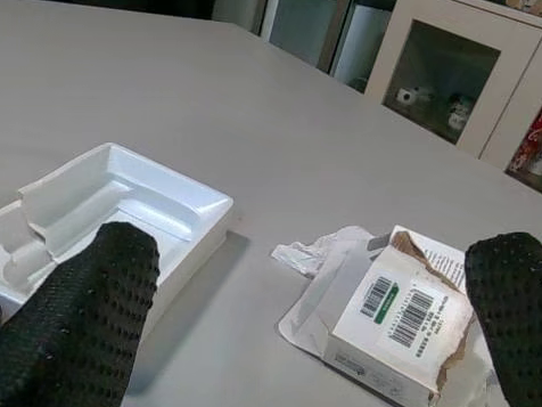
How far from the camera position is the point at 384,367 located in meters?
0.22

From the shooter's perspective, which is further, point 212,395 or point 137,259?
point 212,395

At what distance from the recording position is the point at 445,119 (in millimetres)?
1137

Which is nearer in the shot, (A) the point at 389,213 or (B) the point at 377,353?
(B) the point at 377,353

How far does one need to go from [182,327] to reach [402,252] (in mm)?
133

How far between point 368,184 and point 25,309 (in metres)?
0.42

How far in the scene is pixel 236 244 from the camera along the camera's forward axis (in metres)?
0.33

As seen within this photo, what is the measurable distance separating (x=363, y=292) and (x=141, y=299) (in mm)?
176

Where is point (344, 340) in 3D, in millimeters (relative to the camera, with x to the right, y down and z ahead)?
(38, 70, 232)

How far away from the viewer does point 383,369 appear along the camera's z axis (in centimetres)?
22.4

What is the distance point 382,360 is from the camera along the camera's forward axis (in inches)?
8.76

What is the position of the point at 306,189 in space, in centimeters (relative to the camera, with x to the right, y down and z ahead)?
(3.4, -1.3, 42.6)

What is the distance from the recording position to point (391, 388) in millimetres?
228

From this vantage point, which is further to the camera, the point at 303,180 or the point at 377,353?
the point at 303,180

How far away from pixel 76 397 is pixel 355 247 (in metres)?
0.26

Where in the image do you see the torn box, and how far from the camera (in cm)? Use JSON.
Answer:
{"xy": [403, 316], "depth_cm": 23.4}

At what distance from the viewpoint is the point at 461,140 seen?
1.04m

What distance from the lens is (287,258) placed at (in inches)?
12.71
